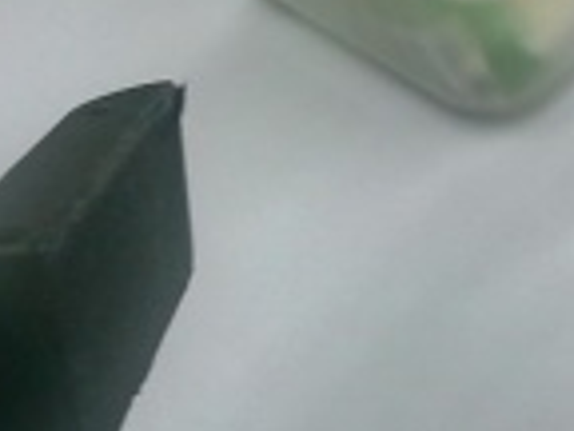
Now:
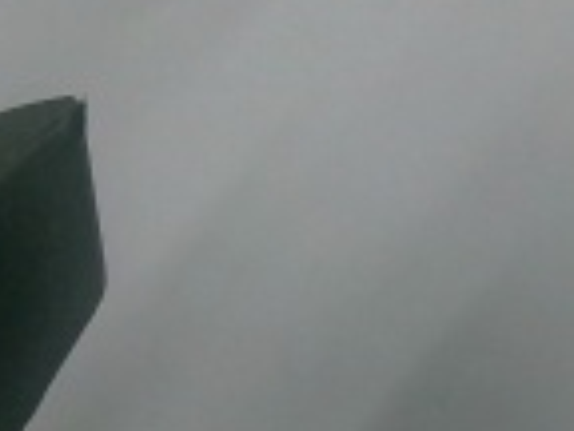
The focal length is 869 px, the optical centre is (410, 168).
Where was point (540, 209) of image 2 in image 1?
out of view
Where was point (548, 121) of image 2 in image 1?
out of view
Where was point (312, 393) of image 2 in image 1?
out of view
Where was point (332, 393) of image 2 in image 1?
out of view
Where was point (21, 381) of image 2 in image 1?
on the gripper
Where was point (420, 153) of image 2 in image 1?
out of view
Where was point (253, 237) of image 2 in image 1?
out of view
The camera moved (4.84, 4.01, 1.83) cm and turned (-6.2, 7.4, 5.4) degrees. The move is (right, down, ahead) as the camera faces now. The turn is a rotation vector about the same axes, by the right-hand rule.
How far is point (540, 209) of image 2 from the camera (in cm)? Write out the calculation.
In image 1: out of view, so can't triangulate
Depth: about 14.4 cm
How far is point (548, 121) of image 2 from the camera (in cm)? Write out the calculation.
In image 1: out of view, so can't triangulate
Depth: about 15.3 cm
